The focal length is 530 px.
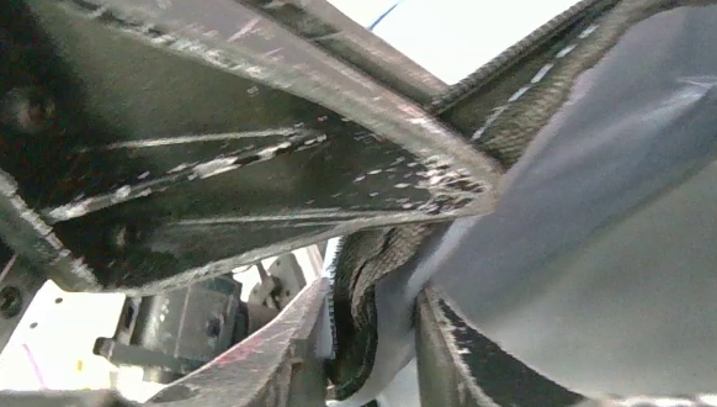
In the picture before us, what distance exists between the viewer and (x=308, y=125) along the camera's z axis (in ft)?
0.30

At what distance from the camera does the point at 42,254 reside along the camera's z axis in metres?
0.10

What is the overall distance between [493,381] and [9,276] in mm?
86

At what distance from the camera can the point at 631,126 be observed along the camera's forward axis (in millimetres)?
188

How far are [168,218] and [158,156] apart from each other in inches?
0.74

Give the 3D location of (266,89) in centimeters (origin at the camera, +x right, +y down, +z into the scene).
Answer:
(-1.5, -1.8, 8.8)

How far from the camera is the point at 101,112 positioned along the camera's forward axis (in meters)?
0.09

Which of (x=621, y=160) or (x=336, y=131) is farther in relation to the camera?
(x=621, y=160)

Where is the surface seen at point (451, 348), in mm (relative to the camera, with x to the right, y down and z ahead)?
(16, 25, 92)

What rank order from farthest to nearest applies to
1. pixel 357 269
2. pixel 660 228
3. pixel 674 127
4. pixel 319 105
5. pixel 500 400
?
pixel 660 228
pixel 674 127
pixel 357 269
pixel 319 105
pixel 500 400

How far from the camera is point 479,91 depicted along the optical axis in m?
0.10

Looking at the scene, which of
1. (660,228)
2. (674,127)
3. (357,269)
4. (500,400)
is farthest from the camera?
(660,228)

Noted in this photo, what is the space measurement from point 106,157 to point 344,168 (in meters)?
0.04

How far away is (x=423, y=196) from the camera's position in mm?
101

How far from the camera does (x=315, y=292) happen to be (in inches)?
4.99

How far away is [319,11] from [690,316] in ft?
0.64

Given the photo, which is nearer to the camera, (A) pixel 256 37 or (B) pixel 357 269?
(A) pixel 256 37

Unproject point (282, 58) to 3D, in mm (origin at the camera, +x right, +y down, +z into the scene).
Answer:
(-11, -22, 81)

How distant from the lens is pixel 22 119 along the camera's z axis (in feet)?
0.29

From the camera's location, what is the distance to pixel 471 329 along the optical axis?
102 mm

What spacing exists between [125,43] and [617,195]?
19.9 centimetres

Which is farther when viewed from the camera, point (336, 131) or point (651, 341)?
point (651, 341)
